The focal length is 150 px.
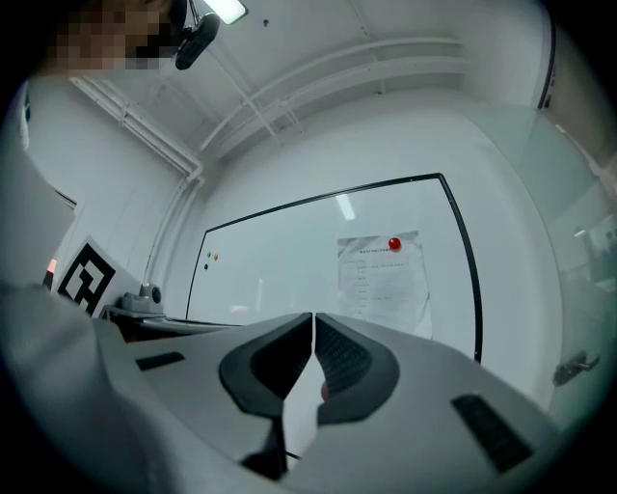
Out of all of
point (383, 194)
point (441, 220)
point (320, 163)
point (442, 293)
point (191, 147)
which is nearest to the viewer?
point (442, 293)

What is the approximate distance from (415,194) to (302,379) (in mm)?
580

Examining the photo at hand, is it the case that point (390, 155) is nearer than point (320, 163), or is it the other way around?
point (390, 155)

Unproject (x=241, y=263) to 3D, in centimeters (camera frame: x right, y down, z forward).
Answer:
(-27.5, 7.9, 54.4)

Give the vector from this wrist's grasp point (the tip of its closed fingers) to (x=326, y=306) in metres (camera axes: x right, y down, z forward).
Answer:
(0.046, 0.103, 0.240)

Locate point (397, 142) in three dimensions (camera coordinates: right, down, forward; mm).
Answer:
(609, -713, 806)

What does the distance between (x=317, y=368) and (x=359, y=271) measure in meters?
0.26

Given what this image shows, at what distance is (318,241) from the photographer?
0.42 metres

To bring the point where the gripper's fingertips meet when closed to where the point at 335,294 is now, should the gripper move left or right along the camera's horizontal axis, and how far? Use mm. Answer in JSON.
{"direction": "right", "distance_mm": 68}

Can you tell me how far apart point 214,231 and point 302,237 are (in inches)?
24.16

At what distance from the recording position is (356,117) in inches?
44.41

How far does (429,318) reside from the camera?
0.775ft

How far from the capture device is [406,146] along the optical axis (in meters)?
0.76

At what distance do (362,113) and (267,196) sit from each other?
126.5cm

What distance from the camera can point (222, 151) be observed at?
1912 millimetres

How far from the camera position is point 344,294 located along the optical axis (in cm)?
33.8

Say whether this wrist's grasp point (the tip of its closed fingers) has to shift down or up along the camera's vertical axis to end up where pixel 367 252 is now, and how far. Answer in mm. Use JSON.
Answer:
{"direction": "up", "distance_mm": 32}

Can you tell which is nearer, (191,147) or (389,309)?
(389,309)

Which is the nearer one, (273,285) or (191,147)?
(273,285)

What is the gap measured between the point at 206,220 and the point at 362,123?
204.5 cm

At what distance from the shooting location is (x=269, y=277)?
0.46m

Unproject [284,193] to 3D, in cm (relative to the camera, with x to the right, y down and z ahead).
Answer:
(-19.8, -39.2, 108.0)

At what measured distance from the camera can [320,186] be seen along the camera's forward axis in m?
0.94

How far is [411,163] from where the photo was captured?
0.71m

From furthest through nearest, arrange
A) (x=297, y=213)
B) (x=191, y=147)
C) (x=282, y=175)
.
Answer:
(x=191, y=147), (x=282, y=175), (x=297, y=213)

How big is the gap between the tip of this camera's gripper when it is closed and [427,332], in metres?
0.31

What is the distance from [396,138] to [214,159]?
265.8cm
